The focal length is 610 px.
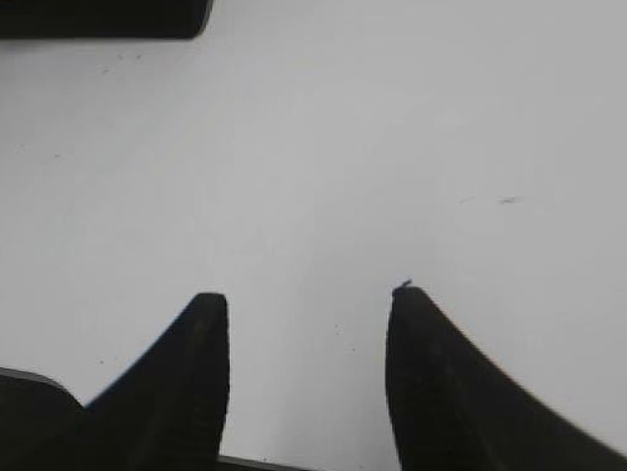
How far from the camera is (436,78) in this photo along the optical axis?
43.6 cm

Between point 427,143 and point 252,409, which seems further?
point 427,143

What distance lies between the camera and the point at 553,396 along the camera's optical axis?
31.8cm

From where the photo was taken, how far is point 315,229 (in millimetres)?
364

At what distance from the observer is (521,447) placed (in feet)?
0.23

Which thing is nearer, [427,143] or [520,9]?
[427,143]

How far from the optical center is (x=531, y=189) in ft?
1.27

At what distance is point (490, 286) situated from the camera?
1.144ft

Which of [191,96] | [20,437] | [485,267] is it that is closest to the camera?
[20,437]

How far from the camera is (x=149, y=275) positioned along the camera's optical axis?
0.34 m

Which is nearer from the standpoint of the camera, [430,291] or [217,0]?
[430,291]

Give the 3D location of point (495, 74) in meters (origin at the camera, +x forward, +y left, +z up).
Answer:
(0.440, -0.131, 0.117)

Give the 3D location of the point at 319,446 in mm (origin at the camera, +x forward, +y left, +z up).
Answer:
(299, -3, -101)

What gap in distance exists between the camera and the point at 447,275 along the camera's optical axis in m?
0.35

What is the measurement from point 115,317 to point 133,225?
0.06 m

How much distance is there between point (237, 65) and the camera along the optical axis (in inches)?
17.06

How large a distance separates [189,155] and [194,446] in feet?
1.04

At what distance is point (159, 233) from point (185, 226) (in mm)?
15

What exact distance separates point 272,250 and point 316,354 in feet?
0.22

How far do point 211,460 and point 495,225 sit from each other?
30.0cm

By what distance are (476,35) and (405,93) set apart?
8.6 centimetres

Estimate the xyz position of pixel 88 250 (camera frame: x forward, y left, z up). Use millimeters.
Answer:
(351, 128, -8)

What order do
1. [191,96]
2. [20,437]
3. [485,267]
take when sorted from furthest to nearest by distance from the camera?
[191,96]
[485,267]
[20,437]
